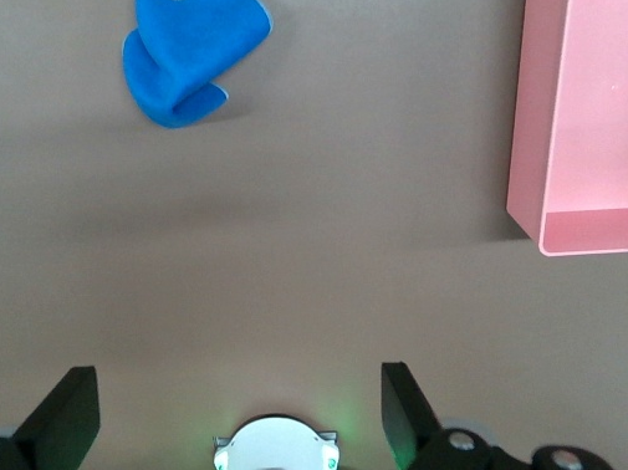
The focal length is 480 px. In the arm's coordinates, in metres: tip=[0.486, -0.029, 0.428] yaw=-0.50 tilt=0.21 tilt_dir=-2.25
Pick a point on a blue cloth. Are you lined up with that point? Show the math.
Blue cloth: pixel (192, 37)
Where the gripper would land: (274, 131)
Error right in the picture ~ -0.083 m
Error up in the picture ~ 0.108 m
Picture right, in the arm's axes = (cos(yaw), sin(yaw)) = (cos(-0.50), sin(-0.50)) = (0.878, -0.479)
Picture up, in the arm's axes = (-sin(yaw), cos(yaw)) = (0.479, 0.878)
Move = error right * picture right + error up * picture up = -0.083 * (0.878, -0.479) + 0.108 * (0.479, 0.878) = (-0.021, 0.135) m
Target = tip + move = (0.486, -0.029) + (-0.021, 0.135) = (0.465, 0.106) m
Length of the move = sqrt((-0.021)**2 + 0.135**2) = 0.137 m
Lined up (within 0.02 m)? 0.137 >= 0.02, so no
